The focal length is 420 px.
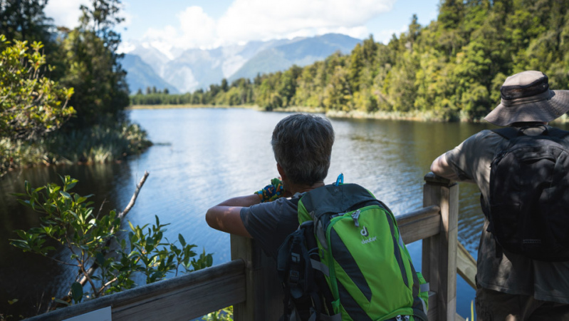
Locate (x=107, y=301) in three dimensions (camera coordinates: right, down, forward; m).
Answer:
(-0.47, 0.37, 1.11)

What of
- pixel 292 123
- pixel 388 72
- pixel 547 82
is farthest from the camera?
pixel 388 72

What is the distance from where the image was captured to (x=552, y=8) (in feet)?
127

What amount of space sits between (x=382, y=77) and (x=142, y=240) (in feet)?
205

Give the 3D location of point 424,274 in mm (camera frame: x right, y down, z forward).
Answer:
(783, 638, 2340)

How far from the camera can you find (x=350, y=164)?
17.1m

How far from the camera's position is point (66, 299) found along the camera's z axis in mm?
3756

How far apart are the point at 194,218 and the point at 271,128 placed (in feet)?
89.1

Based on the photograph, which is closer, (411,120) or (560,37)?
(560,37)

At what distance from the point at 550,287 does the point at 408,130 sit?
30896 mm

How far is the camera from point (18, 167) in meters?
14.6

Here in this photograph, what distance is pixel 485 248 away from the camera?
68.7 inches

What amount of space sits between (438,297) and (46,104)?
15.2 feet

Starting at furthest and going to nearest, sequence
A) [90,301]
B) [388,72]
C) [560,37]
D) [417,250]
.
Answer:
[388,72], [560,37], [417,250], [90,301]

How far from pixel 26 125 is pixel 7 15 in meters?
11.9

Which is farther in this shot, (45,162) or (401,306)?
(45,162)

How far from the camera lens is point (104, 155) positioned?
1691 centimetres

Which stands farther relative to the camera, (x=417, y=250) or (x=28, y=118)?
(x=417, y=250)

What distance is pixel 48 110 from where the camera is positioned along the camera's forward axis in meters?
4.87

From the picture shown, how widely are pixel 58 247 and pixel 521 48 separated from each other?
42.9m

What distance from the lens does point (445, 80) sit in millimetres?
42375

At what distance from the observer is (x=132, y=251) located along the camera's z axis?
2635mm

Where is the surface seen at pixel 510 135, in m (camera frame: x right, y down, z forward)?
(0.89, -0.10, 1.65)
